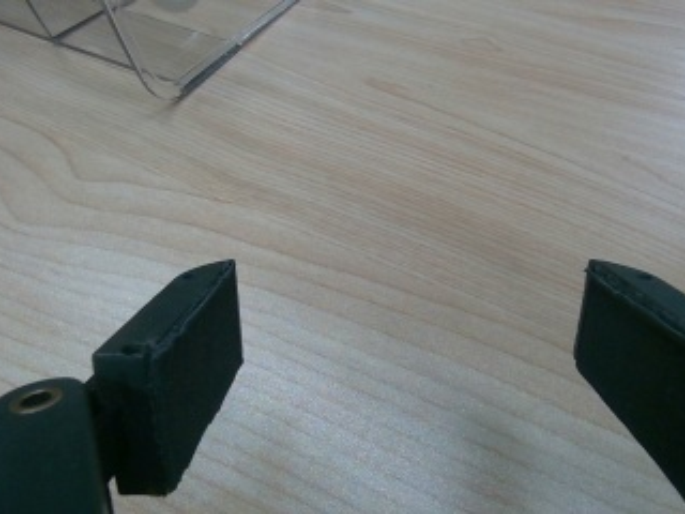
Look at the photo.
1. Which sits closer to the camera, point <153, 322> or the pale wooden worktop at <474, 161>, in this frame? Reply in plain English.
In the depth comparison of point <153, 322> and the pale wooden worktop at <474, 161>, the closer one is point <153, 322>.
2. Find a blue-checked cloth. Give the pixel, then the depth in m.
I don't see a blue-checked cloth.
